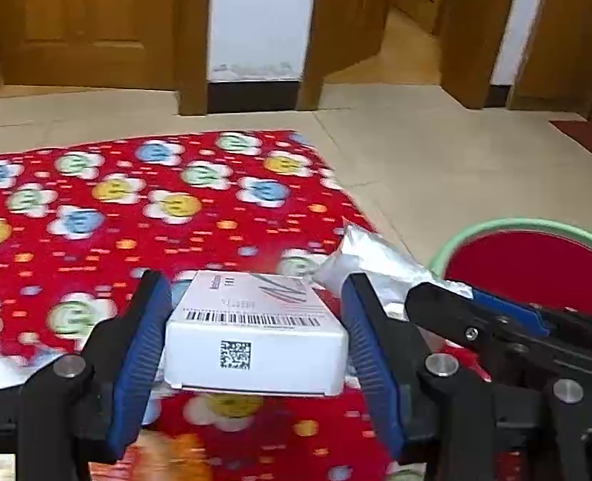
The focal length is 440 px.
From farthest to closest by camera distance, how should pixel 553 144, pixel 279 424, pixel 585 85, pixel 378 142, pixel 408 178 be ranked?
pixel 585 85
pixel 553 144
pixel 378 142
pixel 408 178
pixel 279 424

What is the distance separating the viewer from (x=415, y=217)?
128.3cm

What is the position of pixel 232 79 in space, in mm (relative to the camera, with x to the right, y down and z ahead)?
(-224, -574, 1490)

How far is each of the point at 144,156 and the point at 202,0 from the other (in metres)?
1.14

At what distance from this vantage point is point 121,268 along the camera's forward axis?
0.27 meters

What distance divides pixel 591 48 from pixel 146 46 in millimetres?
2311

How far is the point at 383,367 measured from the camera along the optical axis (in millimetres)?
84

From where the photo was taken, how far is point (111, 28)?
142.2cm

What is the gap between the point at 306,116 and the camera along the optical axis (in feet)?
5.34

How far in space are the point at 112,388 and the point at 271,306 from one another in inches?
2.46

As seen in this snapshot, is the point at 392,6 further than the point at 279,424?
Yes

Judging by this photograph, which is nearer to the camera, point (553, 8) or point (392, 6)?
point (553, 8)

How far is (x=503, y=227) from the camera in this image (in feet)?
1.31

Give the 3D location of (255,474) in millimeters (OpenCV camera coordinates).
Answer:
(-17, 114, 190)

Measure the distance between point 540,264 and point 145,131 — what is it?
4.327 feet

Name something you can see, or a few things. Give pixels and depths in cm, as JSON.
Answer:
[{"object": "small white box", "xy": [257, 340], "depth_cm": 10.3}, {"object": "orange snack packet", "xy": [156, 476], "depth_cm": 16.5}, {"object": "desk", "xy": [35, 226], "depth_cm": 27.8}]

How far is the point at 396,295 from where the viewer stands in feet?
0.62

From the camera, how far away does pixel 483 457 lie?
0.189 ft
